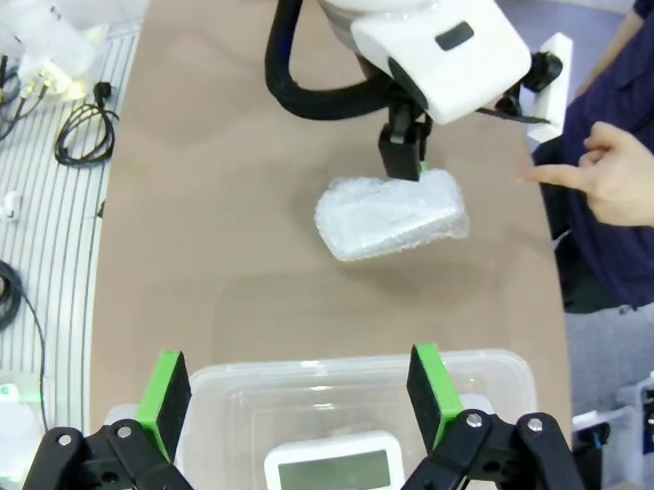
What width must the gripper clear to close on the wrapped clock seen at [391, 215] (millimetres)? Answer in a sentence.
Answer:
A grasp on the wrapped clock seen at [391, 215] requires a jaw opening of about 75 millimetres.
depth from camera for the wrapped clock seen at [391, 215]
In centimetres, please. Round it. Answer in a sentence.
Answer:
The estimated depth of the wrapped clock seen at [391, 215] from the camera is 41 centimetres.
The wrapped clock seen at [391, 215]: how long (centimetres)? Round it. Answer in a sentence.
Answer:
A ruler laid along the wrapped clock seen at [391, 215] would read about 16 centimetres.
